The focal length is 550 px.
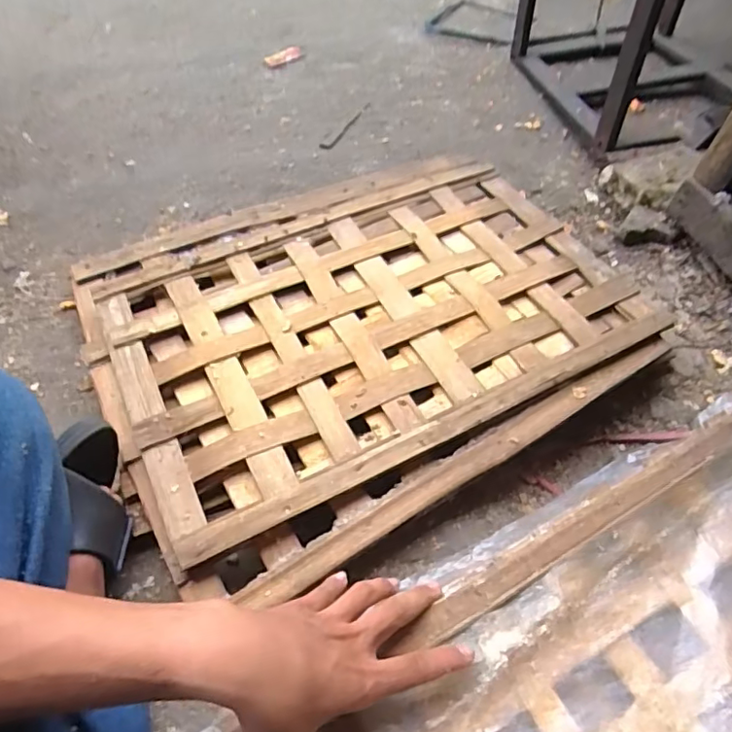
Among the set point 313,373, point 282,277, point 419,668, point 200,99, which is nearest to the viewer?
point 419,668

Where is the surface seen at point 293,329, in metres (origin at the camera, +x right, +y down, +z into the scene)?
(-0.077, -0.039, 0.578)

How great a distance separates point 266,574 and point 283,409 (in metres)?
0.154

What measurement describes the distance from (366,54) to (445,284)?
0.661 m

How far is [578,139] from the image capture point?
89.6 cm

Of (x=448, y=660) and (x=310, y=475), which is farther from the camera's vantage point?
(x=310, y=475)

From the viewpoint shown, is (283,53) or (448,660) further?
(283,53)

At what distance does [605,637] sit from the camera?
40.8 centimetres

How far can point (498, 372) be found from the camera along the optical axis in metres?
0.564

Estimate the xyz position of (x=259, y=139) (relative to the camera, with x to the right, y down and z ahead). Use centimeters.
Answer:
(-17.4, -36.8, 88.8)

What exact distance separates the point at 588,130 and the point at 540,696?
30.71 inches

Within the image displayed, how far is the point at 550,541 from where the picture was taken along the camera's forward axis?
439 millimetres

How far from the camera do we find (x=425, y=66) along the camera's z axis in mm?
1046

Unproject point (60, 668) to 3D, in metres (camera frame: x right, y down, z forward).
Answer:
(-0.147, 0.145, 0.263)

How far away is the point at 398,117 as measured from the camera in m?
0.952

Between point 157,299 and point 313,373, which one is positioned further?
point 157,299

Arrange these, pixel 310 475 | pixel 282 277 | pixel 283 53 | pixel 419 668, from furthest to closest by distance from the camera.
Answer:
pixel 283 53 > pixel 282 277 > pixel 310 475 > pixel 419 668

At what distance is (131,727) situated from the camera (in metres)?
0.365

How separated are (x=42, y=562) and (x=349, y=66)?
98.2cm

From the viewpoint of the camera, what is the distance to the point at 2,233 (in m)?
0.727

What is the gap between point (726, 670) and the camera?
392 mm

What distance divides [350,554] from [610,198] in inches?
25.60

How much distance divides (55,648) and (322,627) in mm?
151
